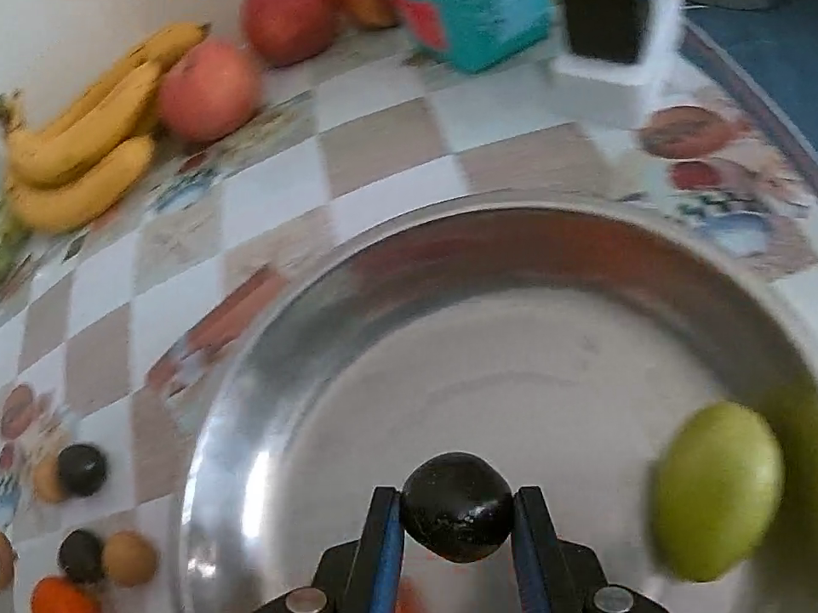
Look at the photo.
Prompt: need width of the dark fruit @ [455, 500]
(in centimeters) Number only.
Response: 2.6

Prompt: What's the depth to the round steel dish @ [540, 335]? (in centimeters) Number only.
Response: 19.8

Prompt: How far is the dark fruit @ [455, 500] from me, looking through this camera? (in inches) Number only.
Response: 4.5

